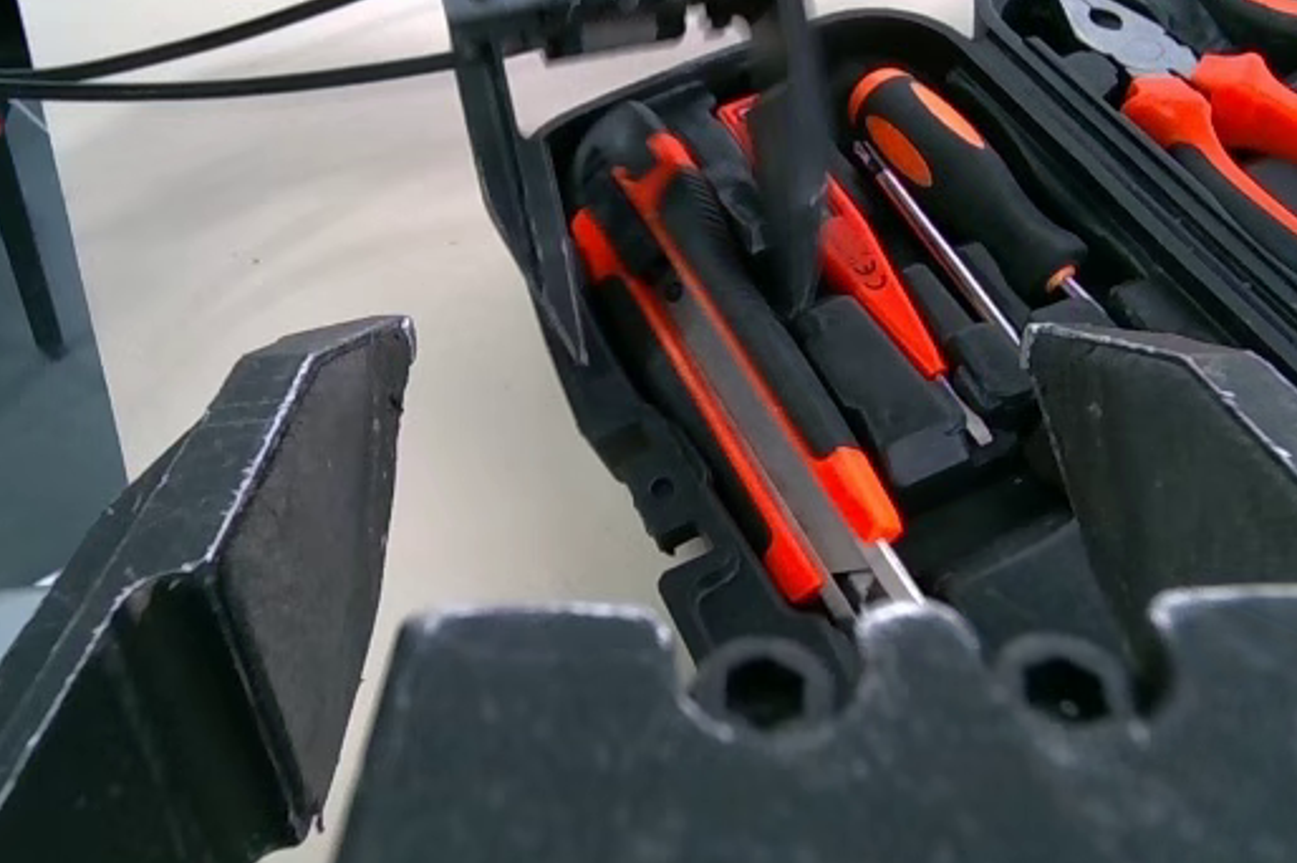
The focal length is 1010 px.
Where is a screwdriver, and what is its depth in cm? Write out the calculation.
Pixel: (970, 213)
Endpoints: (941, 221), (1003, 162)
Size in pixels = √((1003 − 941)² + (221 − 162)²) = 86 px
Real size ≈ 2.2 cm
Depth = focal length × real size / size in pixels = 1010 × 2.2 / 86 = 25.8 cm
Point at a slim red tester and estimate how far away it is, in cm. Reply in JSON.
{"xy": [856, 263], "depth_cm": 24.5}
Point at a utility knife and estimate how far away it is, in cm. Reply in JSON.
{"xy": [727, 367], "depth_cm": 22.9}
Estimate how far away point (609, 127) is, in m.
0.27
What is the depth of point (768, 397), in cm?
22.2
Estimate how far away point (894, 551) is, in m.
0.20
